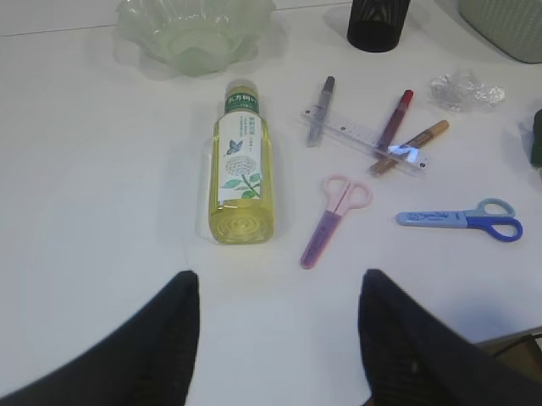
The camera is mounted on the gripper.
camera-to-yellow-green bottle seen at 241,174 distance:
38.4 cm.
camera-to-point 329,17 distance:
68.3 cm.
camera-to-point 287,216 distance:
43.1 cm.
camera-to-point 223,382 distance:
33.1 cm.
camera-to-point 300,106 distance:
54.3 cm.
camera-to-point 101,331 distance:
35.6 cm.
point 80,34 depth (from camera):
64.5 cm.
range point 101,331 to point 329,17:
57.1 cm.
